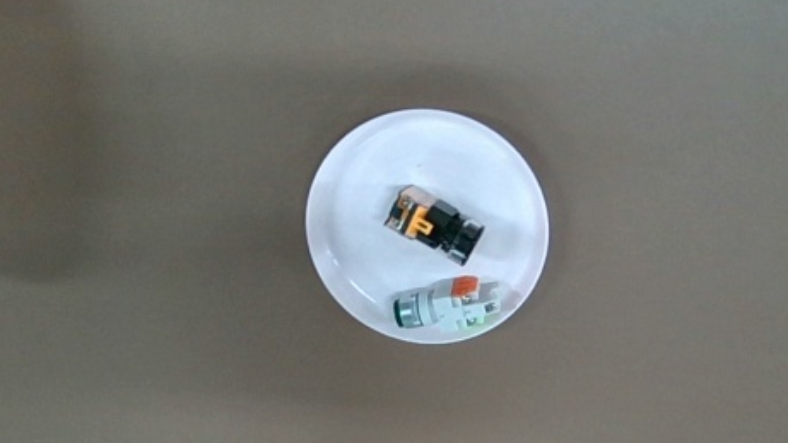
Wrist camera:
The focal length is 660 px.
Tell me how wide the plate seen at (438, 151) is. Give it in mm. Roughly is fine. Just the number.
183
